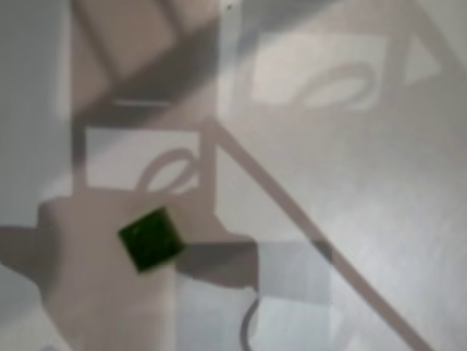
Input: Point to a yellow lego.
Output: I can't spot any yellow lego.
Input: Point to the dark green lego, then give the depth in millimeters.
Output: (150, 239), 135 millimetres
